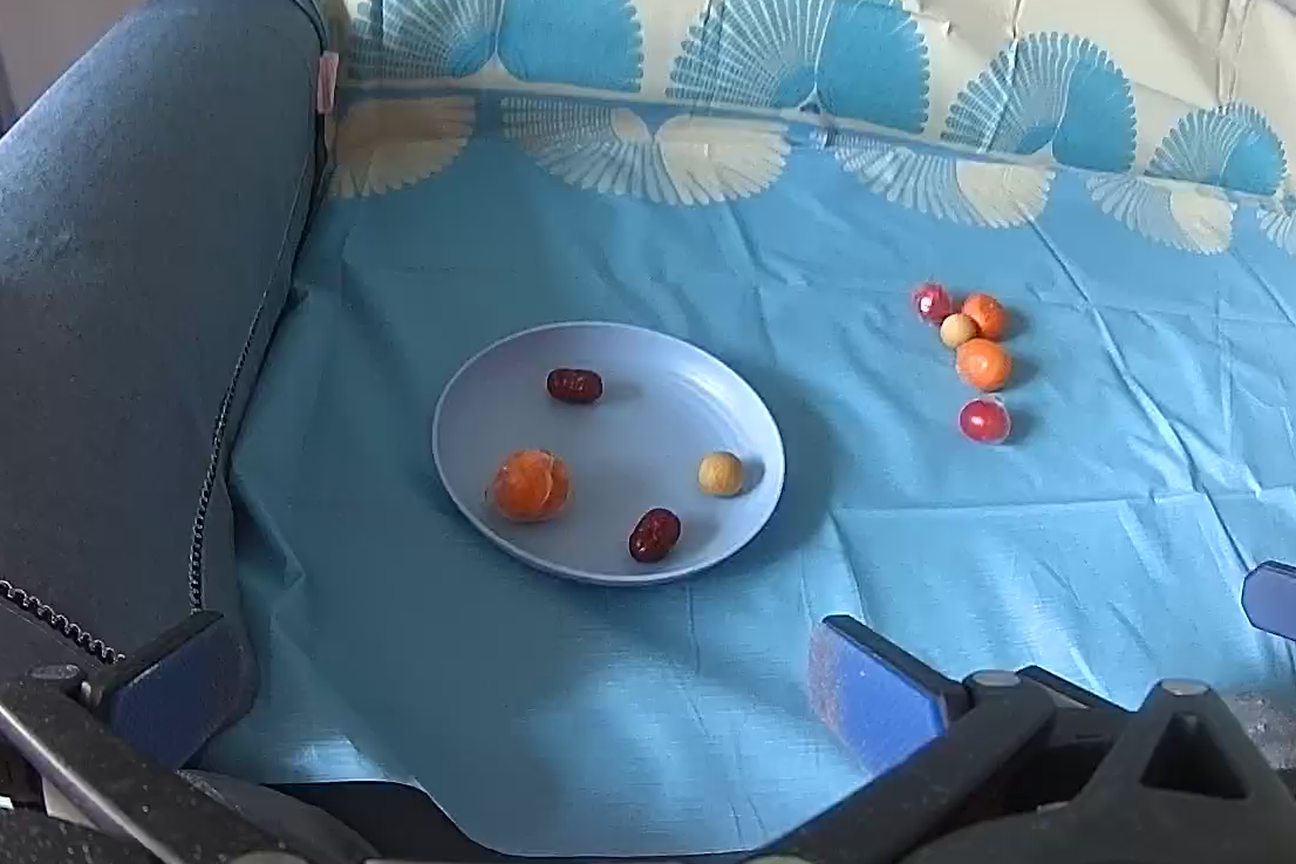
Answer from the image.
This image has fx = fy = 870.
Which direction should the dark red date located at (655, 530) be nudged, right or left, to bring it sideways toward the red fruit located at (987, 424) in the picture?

Right.

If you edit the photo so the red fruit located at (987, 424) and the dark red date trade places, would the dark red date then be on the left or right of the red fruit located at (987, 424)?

Right.

